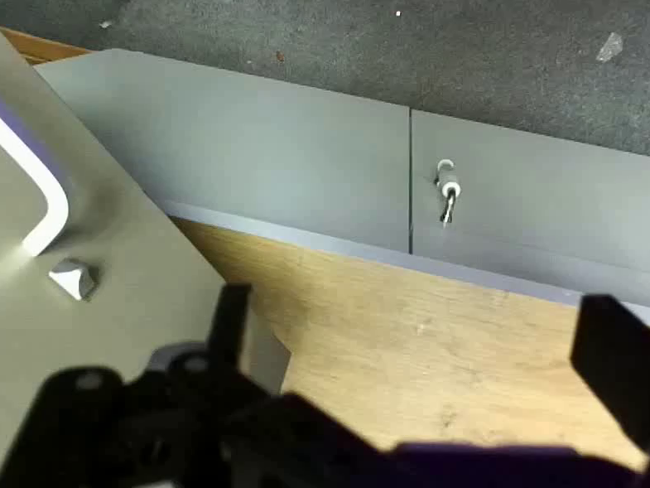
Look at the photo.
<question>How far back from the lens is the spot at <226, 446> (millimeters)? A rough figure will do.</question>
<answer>about 96mm</answer>
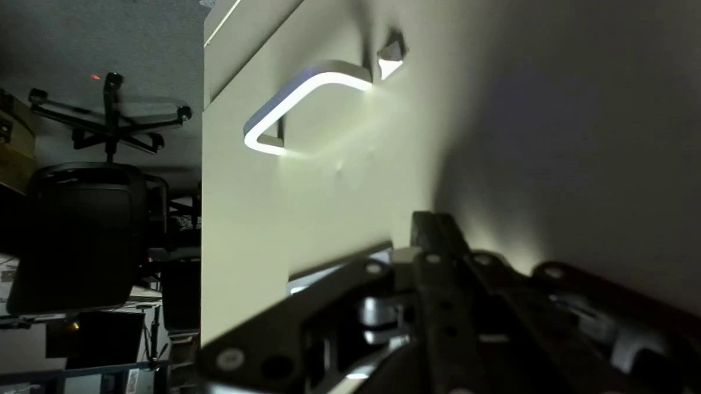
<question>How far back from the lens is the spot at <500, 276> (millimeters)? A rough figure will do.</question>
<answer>about 118mm</answer>
